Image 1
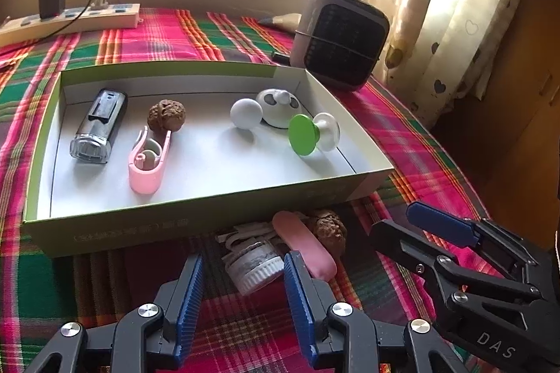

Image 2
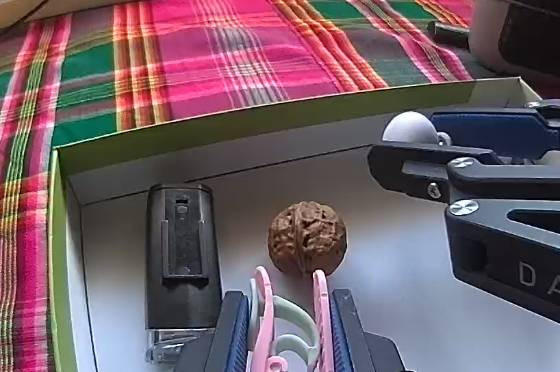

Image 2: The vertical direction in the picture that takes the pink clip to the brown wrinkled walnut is up.
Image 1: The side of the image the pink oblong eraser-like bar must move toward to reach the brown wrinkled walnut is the left.
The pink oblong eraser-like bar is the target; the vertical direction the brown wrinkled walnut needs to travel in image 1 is down.
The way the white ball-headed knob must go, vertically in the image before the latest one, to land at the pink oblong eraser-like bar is down.
